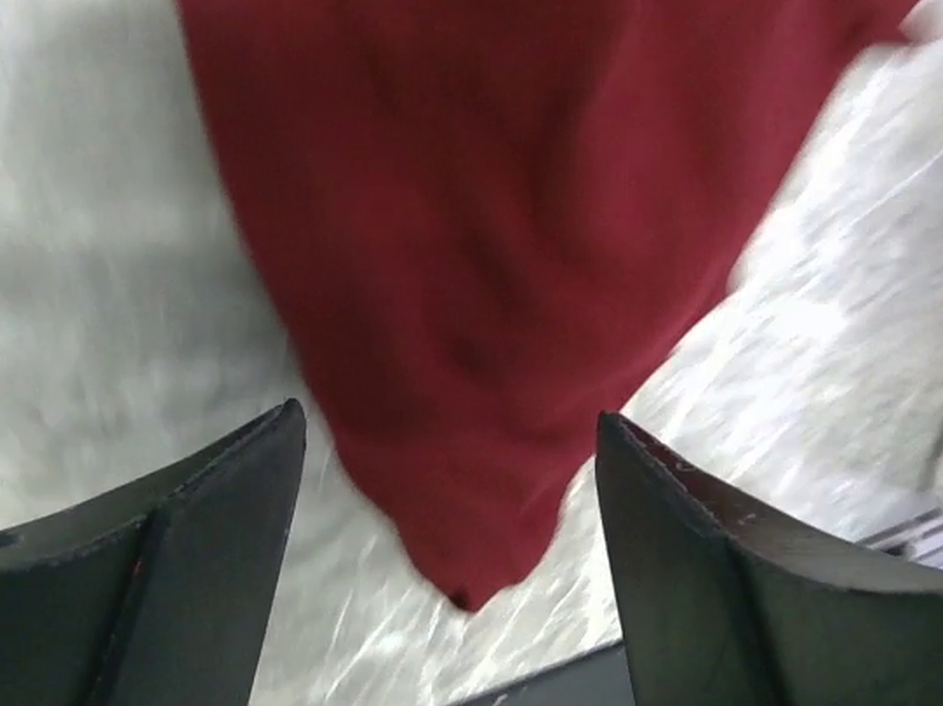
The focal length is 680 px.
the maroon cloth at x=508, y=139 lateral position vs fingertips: right by 1.4 cm
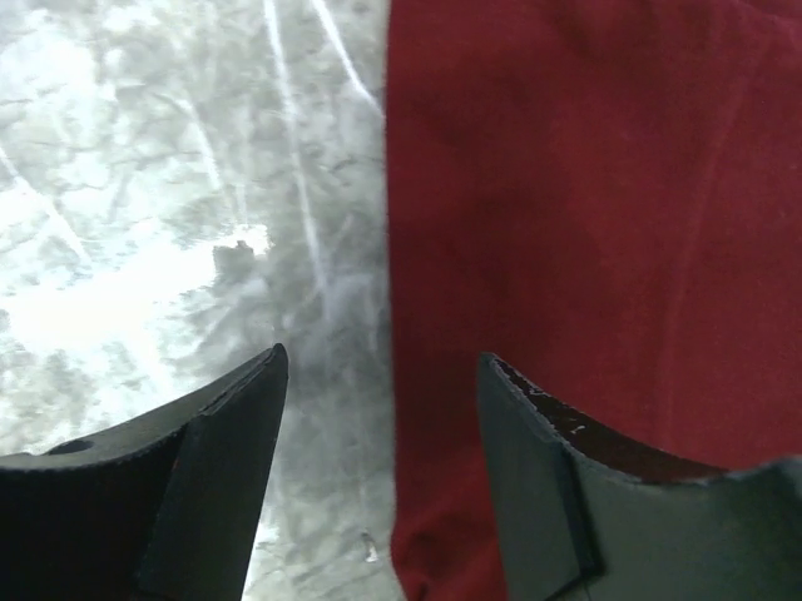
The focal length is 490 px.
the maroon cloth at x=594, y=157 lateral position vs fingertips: right by 7.0 cm
